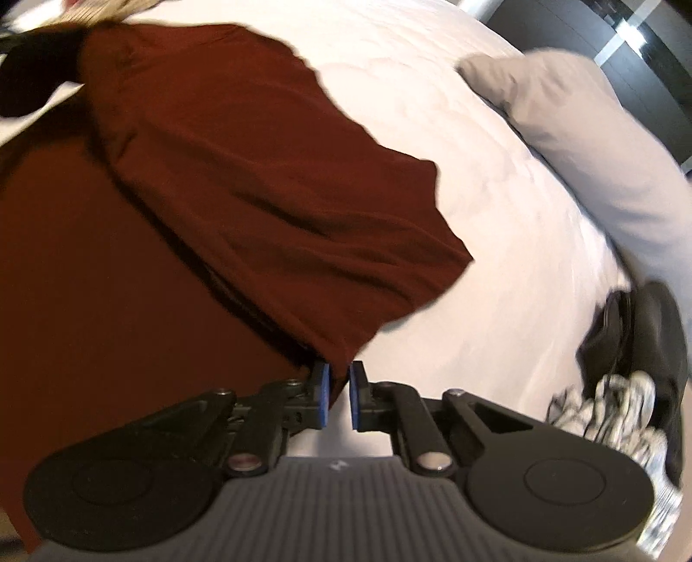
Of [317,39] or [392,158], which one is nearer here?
[392,158]

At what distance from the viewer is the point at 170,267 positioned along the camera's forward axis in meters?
0.178

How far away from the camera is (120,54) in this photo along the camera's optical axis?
0.708 ft

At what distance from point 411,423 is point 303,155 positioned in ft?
0.736

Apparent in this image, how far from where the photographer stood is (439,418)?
0.276ft

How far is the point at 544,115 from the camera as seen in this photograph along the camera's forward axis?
0.404 m

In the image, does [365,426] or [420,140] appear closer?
[365,426]

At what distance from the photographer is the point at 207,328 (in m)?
0.172

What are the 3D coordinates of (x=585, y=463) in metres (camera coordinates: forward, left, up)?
(0.046, -0.051, -0.035)

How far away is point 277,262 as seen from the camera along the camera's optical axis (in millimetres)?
194

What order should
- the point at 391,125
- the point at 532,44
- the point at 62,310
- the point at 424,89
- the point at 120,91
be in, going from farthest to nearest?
the point at 532,44, the point at 424,89, the point at 391,125, the point at 120,91, the point at 62,310

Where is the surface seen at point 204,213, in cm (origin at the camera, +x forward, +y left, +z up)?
(19.2, 8.7, 5.0)

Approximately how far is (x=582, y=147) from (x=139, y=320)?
610 millimetres

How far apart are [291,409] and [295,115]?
259mm

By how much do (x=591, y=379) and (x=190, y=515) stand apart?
36.7 cm

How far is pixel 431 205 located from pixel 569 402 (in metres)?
0.209

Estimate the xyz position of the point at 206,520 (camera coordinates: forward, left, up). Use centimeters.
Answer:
(4.1, 2.2, -3.8)

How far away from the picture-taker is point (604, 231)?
17.13 inches

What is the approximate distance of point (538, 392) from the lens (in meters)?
0.244

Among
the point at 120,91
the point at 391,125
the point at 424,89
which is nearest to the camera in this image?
the point at 120,91

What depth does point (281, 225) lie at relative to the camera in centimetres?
20.7

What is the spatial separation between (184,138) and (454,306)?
244 mm

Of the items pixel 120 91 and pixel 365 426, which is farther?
pixel 120 91
